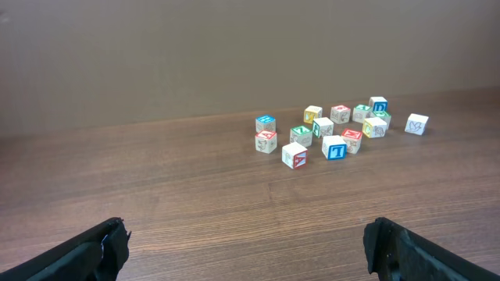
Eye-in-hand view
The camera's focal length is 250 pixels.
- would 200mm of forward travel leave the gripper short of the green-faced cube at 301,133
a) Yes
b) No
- a
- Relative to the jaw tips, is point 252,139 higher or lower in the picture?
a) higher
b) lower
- a
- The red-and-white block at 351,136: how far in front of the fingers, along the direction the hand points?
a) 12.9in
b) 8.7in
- a
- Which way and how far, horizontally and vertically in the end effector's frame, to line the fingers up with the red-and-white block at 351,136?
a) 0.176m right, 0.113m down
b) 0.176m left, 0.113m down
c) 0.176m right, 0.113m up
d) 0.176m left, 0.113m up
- a
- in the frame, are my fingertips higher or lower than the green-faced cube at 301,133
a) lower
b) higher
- a
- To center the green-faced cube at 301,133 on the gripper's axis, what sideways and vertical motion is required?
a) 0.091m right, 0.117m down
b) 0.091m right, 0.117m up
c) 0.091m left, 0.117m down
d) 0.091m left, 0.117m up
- a
